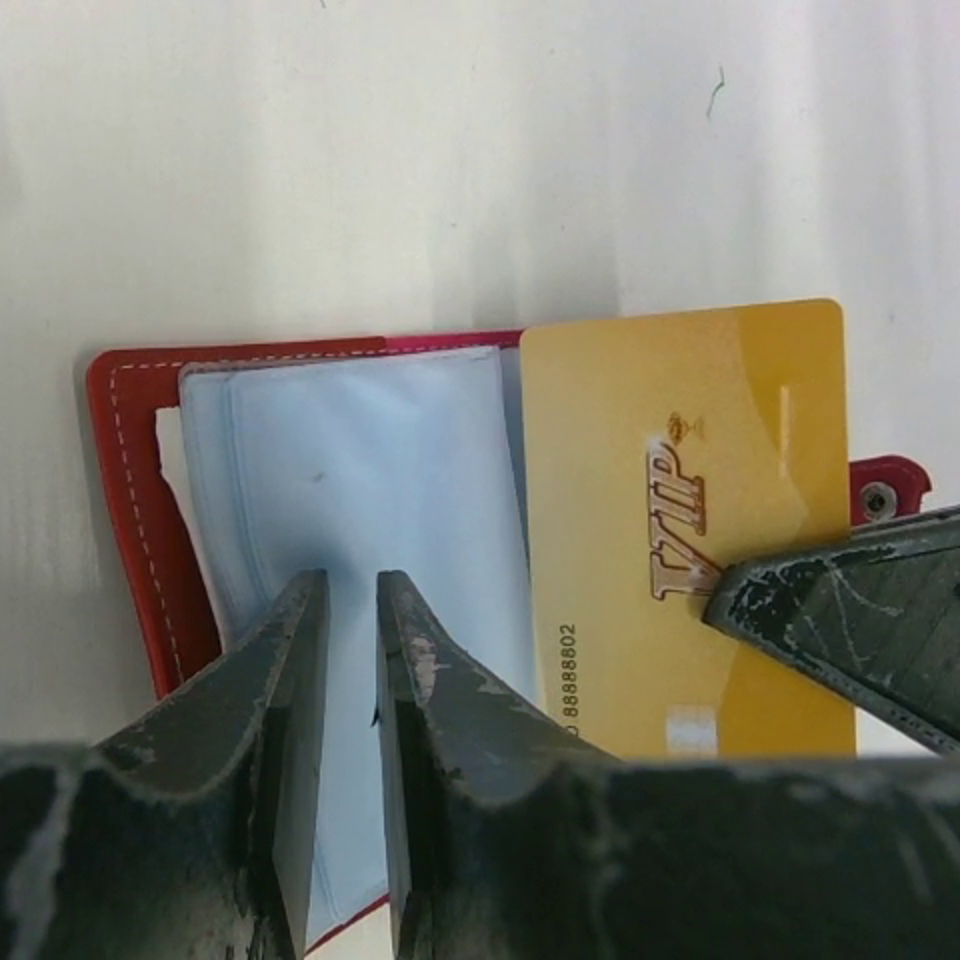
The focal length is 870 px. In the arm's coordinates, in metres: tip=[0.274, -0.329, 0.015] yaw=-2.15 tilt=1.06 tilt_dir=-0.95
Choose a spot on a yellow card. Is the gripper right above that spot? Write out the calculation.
Yellow card: at (689, 459)
Spot straight below the gripper: (332, 589)
Gap right in the image ≈ 0.051 m
Gap up in the image ≈ 0.023 m
Image right, in the arm's axes = (cos(yaw), sin(yaw)) = (cos(-2.15), sin(-2.15)) = (-0.547, -0.837)
Image up, in the arm's axes = (-sin(yaw), cos(yaw)) = (0.837, -0.547)
Move = gap right × image right + gap up × image up = 0.051 × (-0.547, -0.837) + 0.023 × (0.837, -0.547) = (-0.009, -0.055) m
New position = tip + move = (0.274, -0.329) + (-0.009, -0.055) = (0.265, -0.384) m
Length of the move = √((-0.009)² + (-0.055)²) = 0.056 m
Lined up (within 0.02 m)? 0.056 ≥ 0.02, so no
